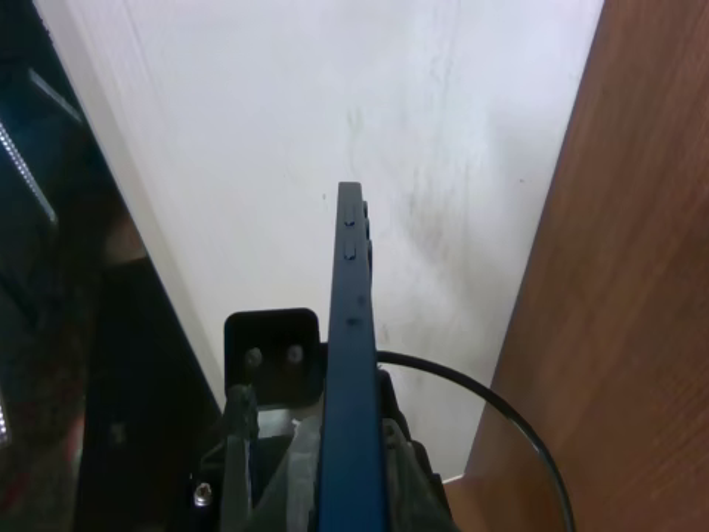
Prompt: Which of the point at (470, 495) and the point at (596, 104) is at the front, depth-wise?
Response: Should be the point at (596, 104).

Prompt: Which of the point at (130, 396) and the point at (170, 124) is at the front, depth-wise?
Response: Should be the point at (170, 124).

Prompt: Could you estimate how far the point at (497, 93) is from the camera? Report lengths in cm.
Response: Close to 39.2 cm.

Prompt: how far away is the point at (170, 124) from the point at (325, 198)
Report lengths in cm.
Response: Best guess: 13.8 cm.

Prompt: Could you estimate how far the point at (491, 95) is from the camera? Report lengths in cm.
Response: The camera is 39.2 cm from the point at (491, 95).

